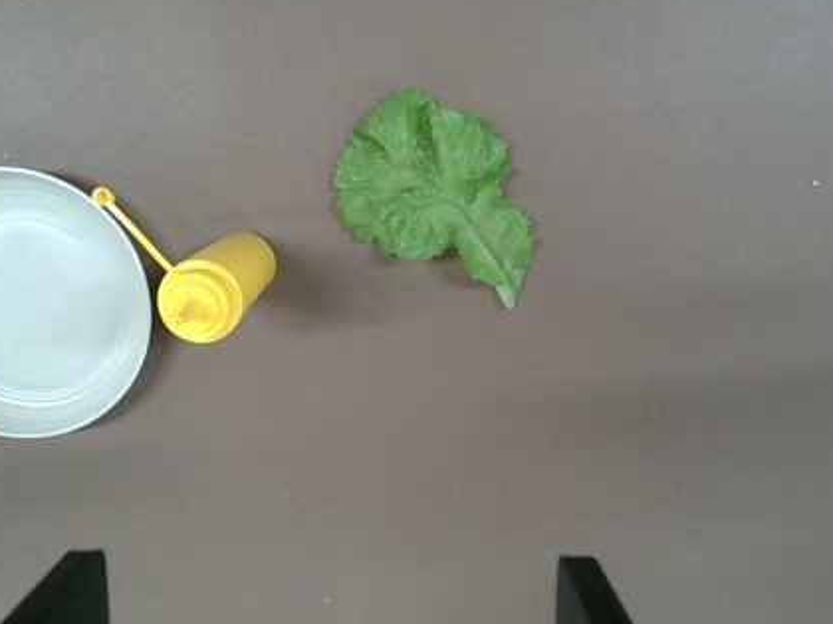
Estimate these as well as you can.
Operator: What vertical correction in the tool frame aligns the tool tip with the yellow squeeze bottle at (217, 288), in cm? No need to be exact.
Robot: The gripper should go 3 cm up.
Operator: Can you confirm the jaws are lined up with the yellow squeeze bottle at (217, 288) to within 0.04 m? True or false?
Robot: false
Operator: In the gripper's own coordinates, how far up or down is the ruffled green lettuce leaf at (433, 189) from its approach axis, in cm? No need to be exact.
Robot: The gripper should go 9 cm up.
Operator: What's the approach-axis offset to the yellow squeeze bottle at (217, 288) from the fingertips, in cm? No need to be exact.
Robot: About 25 cm along the axis.
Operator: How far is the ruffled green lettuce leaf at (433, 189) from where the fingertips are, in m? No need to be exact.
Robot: Distance is 0.40 m.
